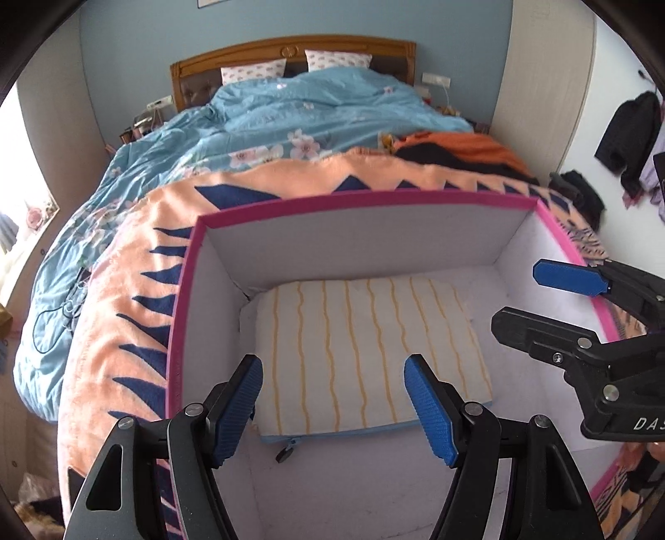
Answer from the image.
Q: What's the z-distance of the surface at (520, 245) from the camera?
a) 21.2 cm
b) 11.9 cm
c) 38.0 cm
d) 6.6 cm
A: a
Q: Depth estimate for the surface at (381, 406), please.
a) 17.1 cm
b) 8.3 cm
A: a
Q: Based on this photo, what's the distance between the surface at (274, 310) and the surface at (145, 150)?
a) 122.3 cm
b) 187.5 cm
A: a
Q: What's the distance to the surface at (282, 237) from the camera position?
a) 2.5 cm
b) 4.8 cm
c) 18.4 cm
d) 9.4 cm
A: c
